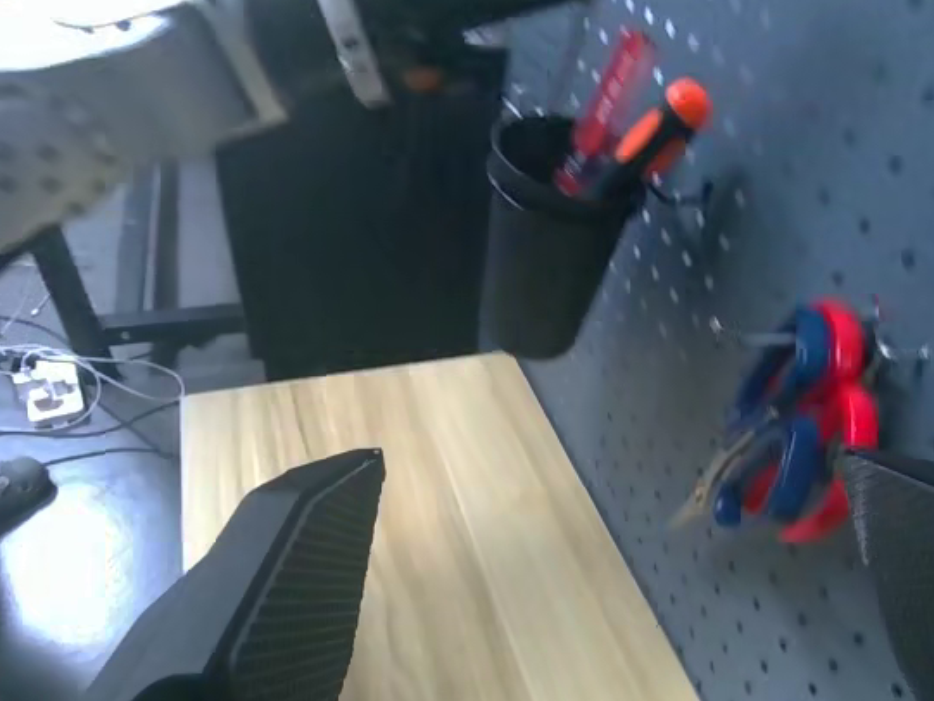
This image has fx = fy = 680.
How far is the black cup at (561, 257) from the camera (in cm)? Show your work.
Physical size ≈ 12.7 cm
Edge pixels: (558, 354), (566, 117)
Apparent size = √((566 − 558)² + (354 − 117)²) = 237 px
Depth = focal length × physical size / apparent size = 680 × 12.7 / 237 = 36.4 cm
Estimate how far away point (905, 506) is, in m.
0.09
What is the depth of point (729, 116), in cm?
31.6
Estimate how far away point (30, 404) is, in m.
1.31
